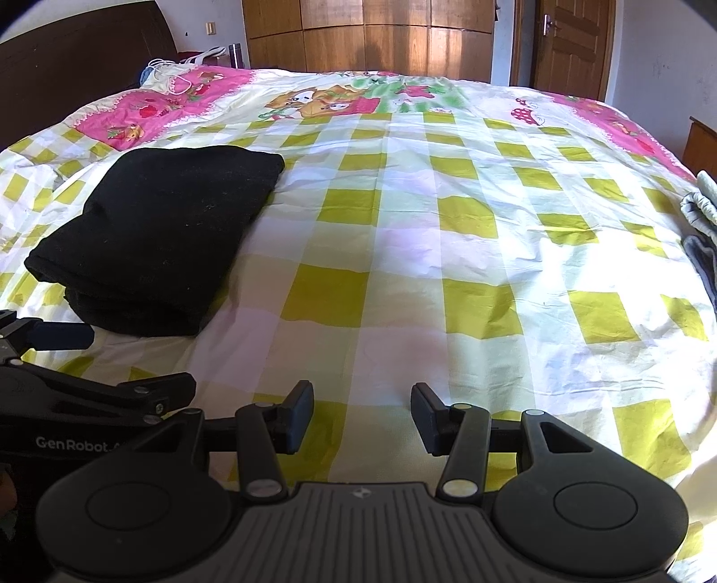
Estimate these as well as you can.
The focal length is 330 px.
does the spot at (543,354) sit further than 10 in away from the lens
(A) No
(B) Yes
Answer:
A
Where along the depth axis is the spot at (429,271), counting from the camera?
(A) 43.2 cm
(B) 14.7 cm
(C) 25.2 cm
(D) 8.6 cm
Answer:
C
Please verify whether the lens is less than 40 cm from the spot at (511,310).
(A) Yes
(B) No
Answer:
A
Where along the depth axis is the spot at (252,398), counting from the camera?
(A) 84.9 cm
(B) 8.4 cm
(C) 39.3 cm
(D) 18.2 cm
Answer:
D
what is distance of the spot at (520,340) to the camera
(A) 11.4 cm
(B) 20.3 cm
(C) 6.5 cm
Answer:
B
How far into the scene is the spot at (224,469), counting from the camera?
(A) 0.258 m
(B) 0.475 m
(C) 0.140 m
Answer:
C
